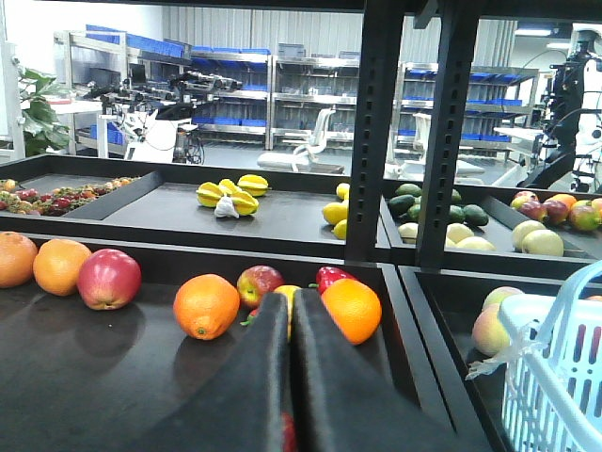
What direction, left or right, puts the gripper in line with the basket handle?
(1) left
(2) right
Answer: (2) right
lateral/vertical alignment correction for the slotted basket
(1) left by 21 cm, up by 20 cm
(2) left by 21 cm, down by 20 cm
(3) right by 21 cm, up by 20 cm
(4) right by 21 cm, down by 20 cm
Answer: (4) right by 21 cm, down by 20 cm
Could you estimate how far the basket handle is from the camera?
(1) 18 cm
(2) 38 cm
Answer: (2) 38 cm
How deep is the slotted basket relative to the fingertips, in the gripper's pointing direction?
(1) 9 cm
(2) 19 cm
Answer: (2) 19 cm
